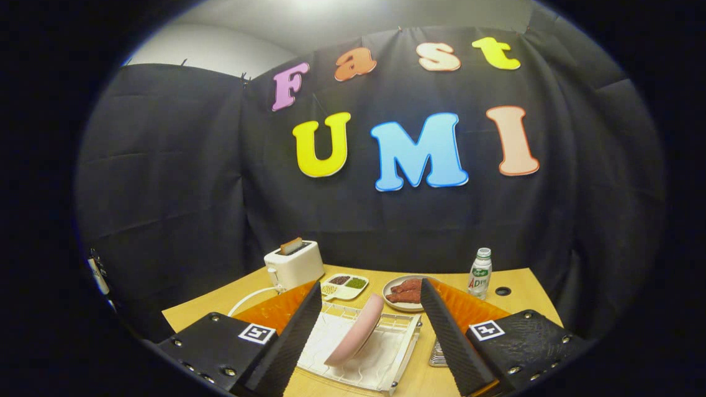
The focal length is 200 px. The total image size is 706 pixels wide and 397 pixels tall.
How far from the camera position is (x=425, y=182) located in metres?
0.731

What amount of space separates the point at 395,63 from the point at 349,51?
315 millimetres

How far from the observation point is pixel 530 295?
0.348 meters

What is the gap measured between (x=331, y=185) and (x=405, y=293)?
0.587 meters

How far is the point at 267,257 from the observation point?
2.109ft

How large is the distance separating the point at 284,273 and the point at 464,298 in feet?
2.036

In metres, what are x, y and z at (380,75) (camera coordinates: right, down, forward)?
(0.112, -0.655, 0.776)

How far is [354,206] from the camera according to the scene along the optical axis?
85.6 centimetres

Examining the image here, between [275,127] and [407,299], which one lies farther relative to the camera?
[275,127]

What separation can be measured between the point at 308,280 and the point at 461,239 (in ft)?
1.965

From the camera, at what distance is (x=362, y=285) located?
25.53 inches

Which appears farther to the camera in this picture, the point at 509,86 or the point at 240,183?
the point at 240,183

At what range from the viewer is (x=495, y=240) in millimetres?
612

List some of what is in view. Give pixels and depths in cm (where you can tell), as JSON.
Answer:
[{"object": "round pink plate", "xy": [356, 330]}, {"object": "white wire dish rack", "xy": [398, 359]}, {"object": "metal mesh basket", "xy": [436, 354]}, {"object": "wooden tabletop", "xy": [522, 294], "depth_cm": 37.4}]

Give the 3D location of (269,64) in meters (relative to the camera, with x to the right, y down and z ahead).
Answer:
(-0.667, -1.150, 1.108)

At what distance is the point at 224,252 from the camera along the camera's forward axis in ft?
3.160

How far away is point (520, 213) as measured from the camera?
1.853 feet

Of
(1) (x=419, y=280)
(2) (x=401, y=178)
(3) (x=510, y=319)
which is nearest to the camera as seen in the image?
(3) (x=510, y=319)
